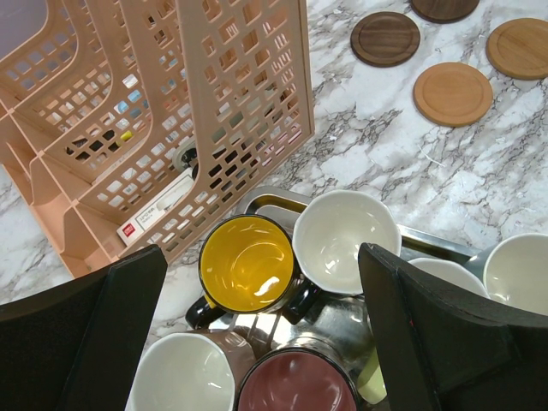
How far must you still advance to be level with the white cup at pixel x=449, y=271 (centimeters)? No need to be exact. Close to 4 cm.
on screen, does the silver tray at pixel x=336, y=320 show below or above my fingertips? In the image, the silver tray at pixel x=336, y=320 is below the fingertips.
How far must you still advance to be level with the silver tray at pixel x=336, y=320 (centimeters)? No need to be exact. Close to 5 cm.
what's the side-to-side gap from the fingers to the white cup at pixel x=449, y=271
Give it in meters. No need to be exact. Should be 0.13 m to the right.
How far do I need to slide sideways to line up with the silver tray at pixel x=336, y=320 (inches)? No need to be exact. Just about 3 in to the right.
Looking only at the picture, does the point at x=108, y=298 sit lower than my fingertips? Yes.
